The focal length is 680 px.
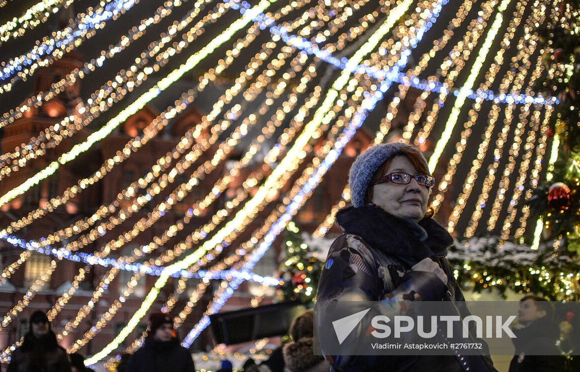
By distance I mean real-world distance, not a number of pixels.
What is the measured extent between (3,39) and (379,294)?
19.0 feet

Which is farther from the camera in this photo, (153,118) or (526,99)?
(153,118)

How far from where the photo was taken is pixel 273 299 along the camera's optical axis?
104 feet

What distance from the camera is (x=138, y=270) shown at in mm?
29082

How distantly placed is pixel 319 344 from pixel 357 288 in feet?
0.85

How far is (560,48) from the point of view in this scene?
19.7 ft

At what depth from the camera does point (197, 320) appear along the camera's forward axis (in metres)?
31.8

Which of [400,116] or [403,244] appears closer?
[403,244]

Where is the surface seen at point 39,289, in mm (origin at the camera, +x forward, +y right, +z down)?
(31314, -11466, 4760)

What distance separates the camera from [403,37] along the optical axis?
831 cm

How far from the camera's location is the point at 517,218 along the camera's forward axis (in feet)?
40.8

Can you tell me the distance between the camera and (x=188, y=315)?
31765mm

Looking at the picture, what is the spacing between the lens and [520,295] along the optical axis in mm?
7722

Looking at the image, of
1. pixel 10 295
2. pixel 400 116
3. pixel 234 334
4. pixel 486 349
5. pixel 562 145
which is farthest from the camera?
pixel 400 116

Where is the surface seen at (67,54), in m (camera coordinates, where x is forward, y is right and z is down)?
(34.07, -11.11, -6.57)

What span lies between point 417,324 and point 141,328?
30115 mm

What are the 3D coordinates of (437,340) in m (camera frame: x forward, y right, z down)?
(2.34, 0.51, 0.53)

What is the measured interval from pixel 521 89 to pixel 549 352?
4.80m

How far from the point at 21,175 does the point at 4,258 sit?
6.80 m

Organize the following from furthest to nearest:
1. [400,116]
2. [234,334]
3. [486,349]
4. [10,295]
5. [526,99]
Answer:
[400,116], [10,295], [234,334], [526,99], [486,349]

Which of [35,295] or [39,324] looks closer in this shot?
[39,324]

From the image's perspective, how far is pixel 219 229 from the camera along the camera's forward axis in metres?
32.1

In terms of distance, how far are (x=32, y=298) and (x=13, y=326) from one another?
676 cm
